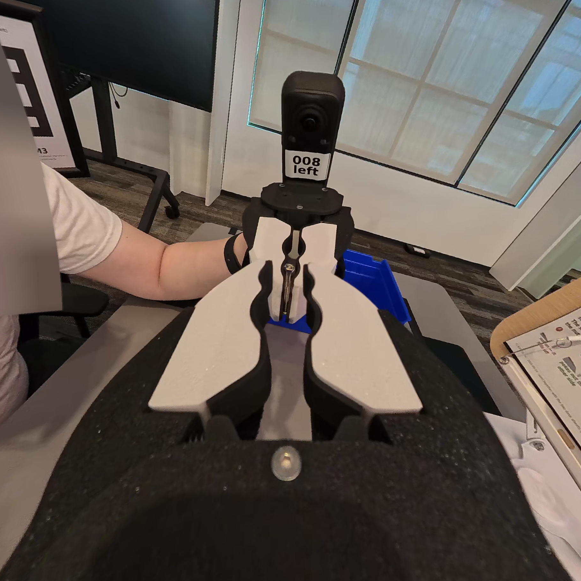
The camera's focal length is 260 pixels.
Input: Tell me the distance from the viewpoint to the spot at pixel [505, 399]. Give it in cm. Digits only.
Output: 49.8
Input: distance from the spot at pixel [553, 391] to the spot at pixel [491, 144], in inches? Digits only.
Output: 123.1
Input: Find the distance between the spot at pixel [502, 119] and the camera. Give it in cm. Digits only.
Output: 236.4
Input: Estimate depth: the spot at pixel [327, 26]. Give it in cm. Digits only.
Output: 207.8
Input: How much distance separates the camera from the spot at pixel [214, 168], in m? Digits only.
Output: 2.439
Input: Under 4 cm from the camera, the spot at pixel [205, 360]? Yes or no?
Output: No
